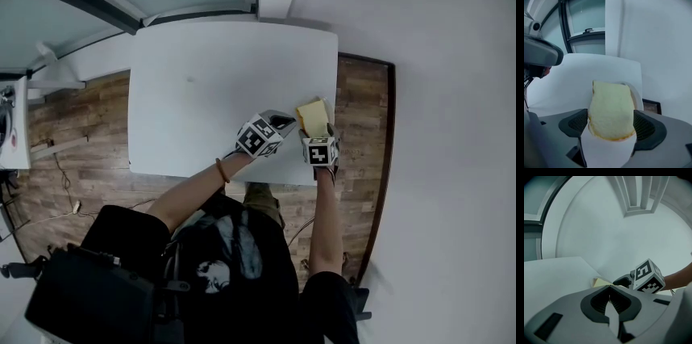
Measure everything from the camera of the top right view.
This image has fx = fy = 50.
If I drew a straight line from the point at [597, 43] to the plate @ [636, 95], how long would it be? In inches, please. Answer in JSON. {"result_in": 34.6}
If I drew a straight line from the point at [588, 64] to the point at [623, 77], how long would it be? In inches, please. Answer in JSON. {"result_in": 9.0}
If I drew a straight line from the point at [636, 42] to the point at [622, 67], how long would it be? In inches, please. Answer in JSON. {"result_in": 11.1}
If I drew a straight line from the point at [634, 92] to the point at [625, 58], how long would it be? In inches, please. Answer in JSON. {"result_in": 16.1}
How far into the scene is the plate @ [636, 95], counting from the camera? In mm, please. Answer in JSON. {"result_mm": 168}
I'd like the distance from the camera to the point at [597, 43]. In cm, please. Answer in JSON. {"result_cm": 69.8}
